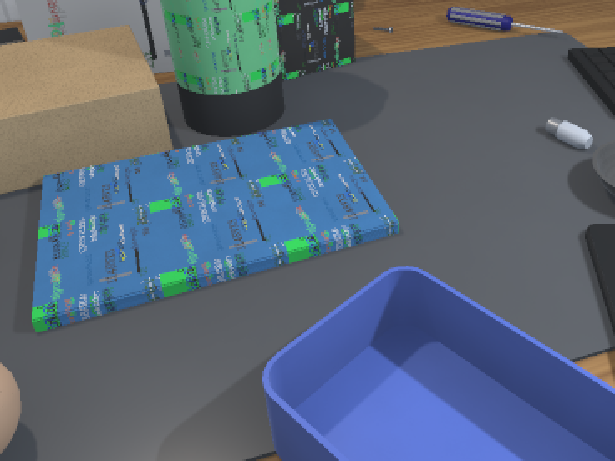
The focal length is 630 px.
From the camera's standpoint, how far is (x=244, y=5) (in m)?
0.479

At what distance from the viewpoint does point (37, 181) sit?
0.507 meters

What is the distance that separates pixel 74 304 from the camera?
0.395 m

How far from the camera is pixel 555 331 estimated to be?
35.3 cm

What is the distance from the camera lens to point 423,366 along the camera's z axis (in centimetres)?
34.2

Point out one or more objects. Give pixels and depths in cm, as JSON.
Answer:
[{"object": "book", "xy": [198, 219], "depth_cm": 44.6}, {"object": "box", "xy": [313, 17], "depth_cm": 59.3}]
